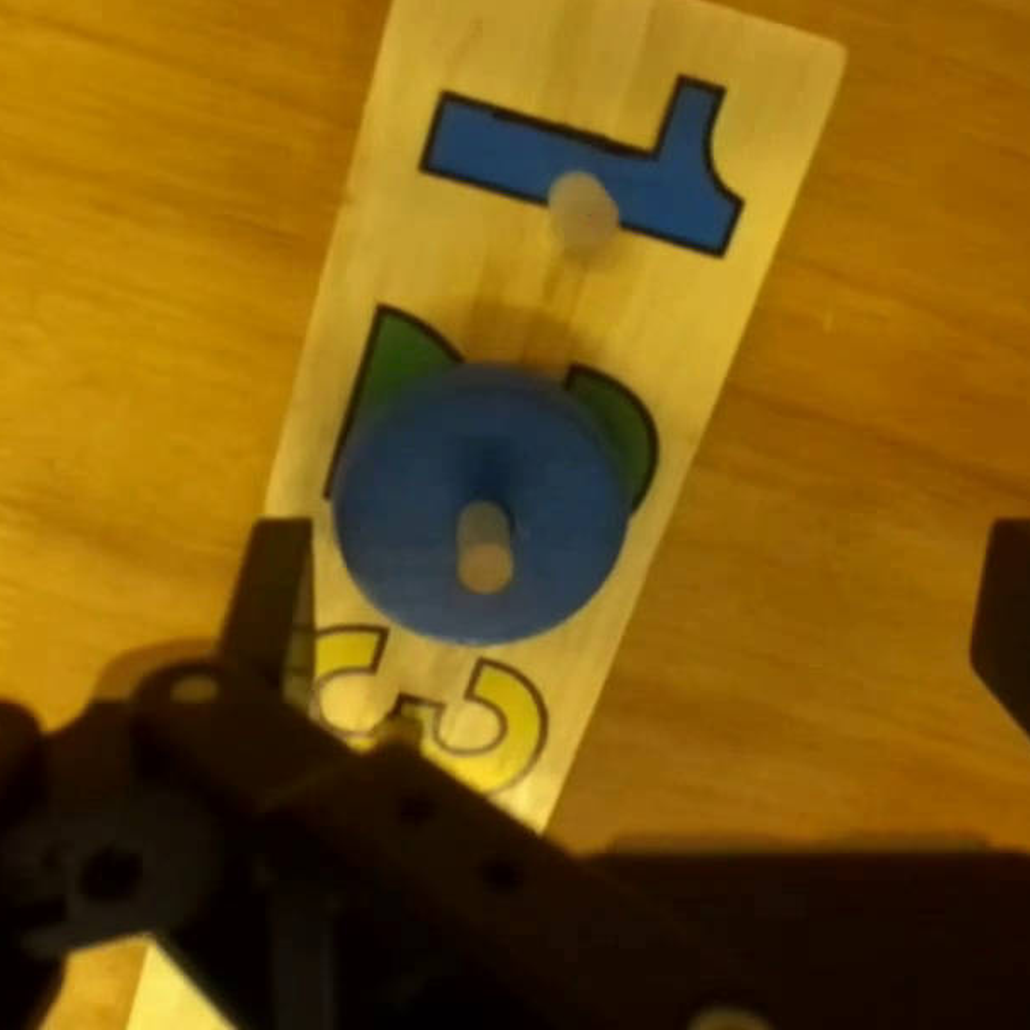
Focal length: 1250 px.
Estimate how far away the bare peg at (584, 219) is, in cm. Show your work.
Actual size: about 1.1 cm
Edges: (556, 180), (604, 248)
Size in the image = sqrt((604 - 556)^2 + (248 - 180)^2) = 83 px
Distance from the camera = focal length * actual size / size in the image = 1250 * 1.1 / 83 = 16.6 cm
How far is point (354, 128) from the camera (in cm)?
16.0
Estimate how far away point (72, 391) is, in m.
0.174
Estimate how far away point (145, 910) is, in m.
0.114
